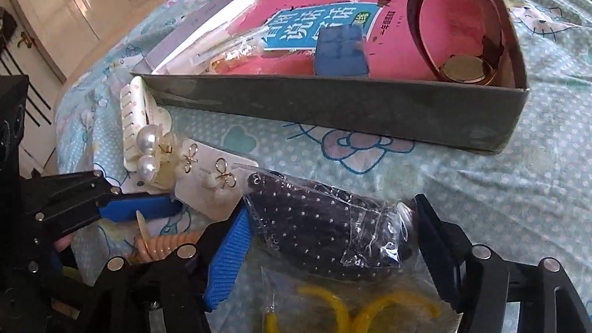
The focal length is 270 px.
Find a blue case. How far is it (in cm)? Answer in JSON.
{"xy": [342, 50], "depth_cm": 14.6}
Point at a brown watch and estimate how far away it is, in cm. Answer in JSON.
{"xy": [460, 20], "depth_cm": 18.9}
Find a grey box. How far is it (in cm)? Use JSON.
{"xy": [336, 107], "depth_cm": 12.9}
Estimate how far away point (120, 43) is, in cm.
46.7
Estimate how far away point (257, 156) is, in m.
0.15
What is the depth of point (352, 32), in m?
0.16
